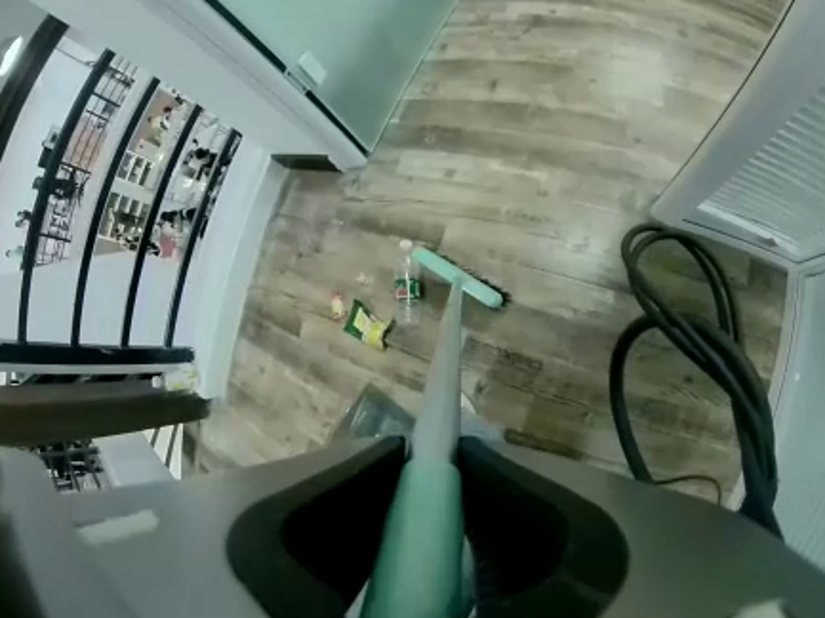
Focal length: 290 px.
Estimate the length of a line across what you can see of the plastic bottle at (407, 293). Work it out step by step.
True size ≈ 25.8 cm
Endpoints: (407, 241), (407, 325)
Size in the image = 325 - 241 = 84 px
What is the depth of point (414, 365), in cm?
82.5
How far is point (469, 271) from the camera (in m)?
0.805
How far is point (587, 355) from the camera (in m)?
0.686
